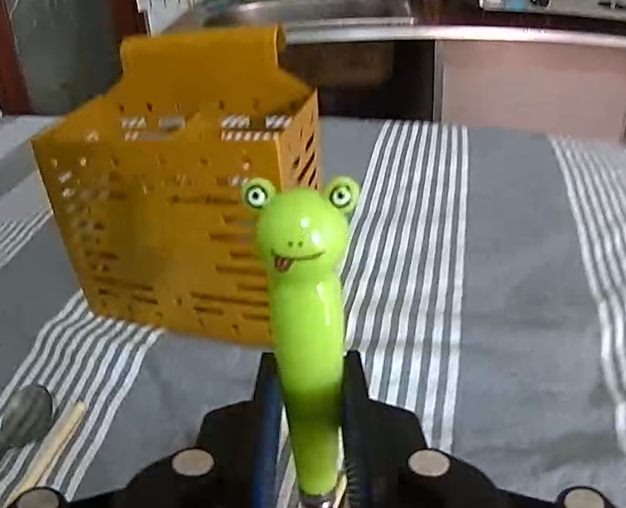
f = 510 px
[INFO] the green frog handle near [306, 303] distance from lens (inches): 3.8
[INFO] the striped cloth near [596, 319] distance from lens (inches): 11.2
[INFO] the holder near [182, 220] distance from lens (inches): 10.1
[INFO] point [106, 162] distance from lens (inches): 9.8
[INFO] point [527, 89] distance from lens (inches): 41.8
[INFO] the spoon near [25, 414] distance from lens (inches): 9.7
